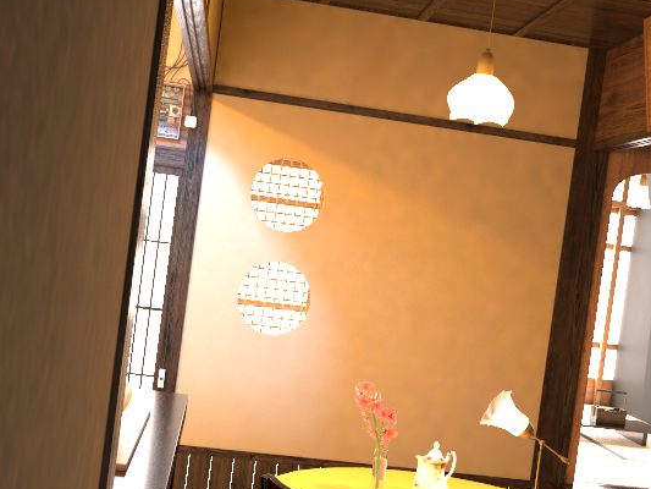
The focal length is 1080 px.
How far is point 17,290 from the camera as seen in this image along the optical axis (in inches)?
42.1

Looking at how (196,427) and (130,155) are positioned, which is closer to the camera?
(130,155)

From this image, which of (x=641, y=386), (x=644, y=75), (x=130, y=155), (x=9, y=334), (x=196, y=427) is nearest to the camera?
(x=9, y=334)

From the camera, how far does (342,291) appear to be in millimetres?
6266

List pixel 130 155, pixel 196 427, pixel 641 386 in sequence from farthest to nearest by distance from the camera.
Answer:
pixel 641 386
pixel 196 427
pixel 130 155

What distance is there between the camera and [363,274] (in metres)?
6.28

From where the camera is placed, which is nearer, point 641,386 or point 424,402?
point 424,402

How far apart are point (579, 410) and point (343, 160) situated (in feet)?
6.73

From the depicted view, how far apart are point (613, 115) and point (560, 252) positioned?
2.82 feet

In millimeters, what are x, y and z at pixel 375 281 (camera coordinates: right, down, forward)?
(292, 217, 6286)

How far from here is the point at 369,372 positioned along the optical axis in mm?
6287

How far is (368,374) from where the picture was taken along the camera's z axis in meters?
6.29

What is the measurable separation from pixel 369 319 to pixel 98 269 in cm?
461

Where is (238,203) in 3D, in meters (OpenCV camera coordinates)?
(-0.49, -0.23, 6.21)

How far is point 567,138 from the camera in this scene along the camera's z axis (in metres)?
6.37

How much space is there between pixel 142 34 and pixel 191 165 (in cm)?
423

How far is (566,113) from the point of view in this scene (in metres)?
6.38

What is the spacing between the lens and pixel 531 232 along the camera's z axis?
637cm

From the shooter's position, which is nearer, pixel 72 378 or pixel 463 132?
pixel 72 378

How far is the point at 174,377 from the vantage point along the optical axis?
6.18m

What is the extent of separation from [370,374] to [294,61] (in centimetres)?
185

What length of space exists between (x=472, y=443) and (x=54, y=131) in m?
5.46

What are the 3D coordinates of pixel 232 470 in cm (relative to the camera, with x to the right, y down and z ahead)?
(-53, 129, 621)
